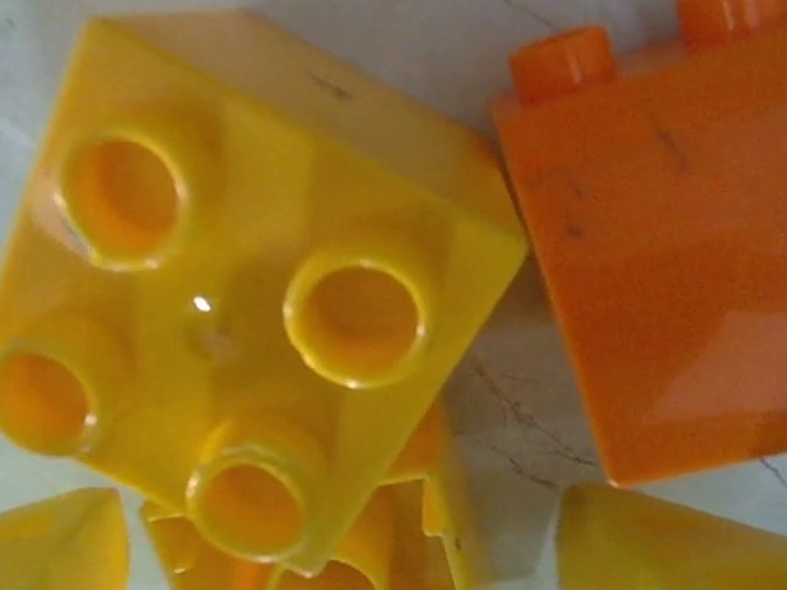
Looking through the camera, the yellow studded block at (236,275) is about 1.9 inches away.
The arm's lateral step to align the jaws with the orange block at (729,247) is 1.1 inches to the right.
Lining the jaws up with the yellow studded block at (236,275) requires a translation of 0.3 inches to the left and 2.0 inches up.
